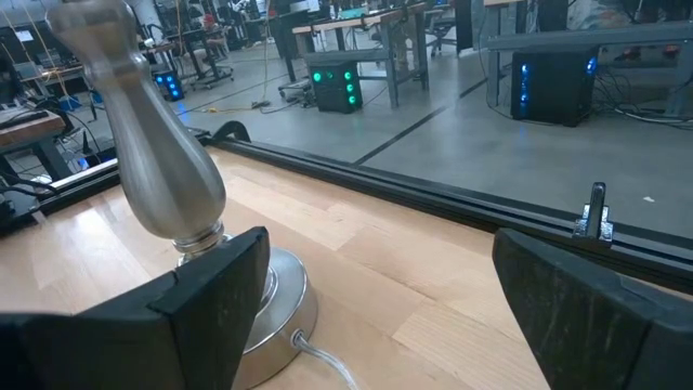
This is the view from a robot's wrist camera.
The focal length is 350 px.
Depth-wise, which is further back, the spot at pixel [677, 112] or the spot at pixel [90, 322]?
The spot at pixel [677, 112]
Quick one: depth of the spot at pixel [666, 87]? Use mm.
Roughly 2229 millimeters
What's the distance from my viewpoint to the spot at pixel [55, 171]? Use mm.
Roughly 1068 millimeters
